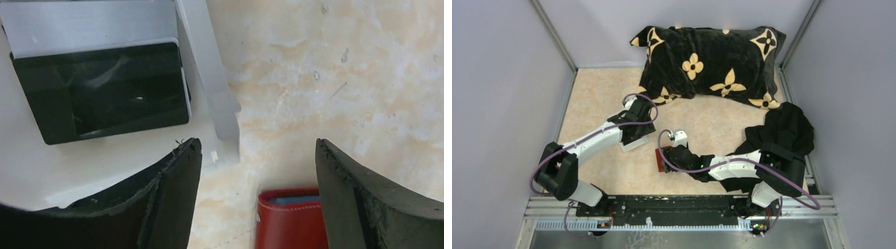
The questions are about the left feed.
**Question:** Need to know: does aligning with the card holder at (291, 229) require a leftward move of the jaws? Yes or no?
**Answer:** No.

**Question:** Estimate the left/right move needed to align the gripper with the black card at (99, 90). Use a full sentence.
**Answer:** The horizontal offset in the image from the tool tip to the black card at (99, 90) is 9 cm left.

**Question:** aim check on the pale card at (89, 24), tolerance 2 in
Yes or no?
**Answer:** No.

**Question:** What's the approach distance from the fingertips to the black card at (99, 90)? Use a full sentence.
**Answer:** Only counting the approach direction, the black card at (99, 90) is forward of the fingertip plane by 4 cm.

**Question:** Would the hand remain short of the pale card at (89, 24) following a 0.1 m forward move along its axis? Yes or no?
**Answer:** No.

